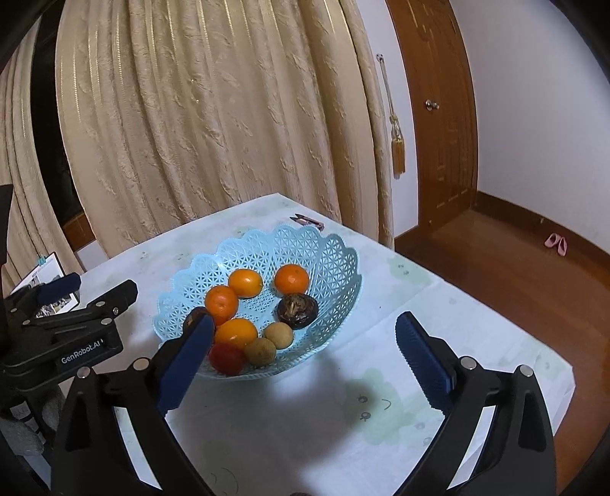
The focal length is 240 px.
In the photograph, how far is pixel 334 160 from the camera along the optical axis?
889 mm

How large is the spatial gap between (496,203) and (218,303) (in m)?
2.402

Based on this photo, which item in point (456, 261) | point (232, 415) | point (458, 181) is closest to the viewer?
point (232, 415)

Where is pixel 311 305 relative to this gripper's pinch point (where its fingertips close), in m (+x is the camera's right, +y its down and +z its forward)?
(0.008, 0.016, 0.094)

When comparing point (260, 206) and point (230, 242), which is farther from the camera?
point (260, 206)

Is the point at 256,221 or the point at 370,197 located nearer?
the point at 256,221

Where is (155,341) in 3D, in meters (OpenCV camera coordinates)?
(-0.186, 0.115, 0.239)

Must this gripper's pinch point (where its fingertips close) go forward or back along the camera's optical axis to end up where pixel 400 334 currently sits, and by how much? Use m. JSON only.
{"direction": "back", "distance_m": 0.029}

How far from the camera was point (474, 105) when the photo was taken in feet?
4.432

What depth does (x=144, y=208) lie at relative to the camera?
59.2 centimetres

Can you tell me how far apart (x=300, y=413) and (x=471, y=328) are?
0.561ft

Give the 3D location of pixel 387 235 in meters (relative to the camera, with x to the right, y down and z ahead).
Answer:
(0.406, -0.071, 1.069)

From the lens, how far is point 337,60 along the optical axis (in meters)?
0.655

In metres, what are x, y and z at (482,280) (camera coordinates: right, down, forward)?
(1.110, 0.184, 1.125)

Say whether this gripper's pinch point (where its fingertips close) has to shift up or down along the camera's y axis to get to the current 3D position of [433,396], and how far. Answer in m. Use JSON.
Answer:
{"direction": "down", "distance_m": 0.018}

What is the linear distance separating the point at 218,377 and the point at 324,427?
0.086 m

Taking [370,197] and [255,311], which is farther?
[370,197]

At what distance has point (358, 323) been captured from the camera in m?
0.215

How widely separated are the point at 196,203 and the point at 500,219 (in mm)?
2388

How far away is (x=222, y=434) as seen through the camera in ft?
0.452

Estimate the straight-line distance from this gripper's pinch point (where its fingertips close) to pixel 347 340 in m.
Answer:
0.095

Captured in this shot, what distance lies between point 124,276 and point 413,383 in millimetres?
552

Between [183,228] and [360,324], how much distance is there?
485 millimetres

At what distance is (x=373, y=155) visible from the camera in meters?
0.878

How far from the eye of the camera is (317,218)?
440 mm

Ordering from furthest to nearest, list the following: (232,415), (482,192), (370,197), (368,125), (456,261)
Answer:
(482,192) > (456,261) > (370,197) > (368,125) > (232,415)

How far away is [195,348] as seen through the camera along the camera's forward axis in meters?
0.087
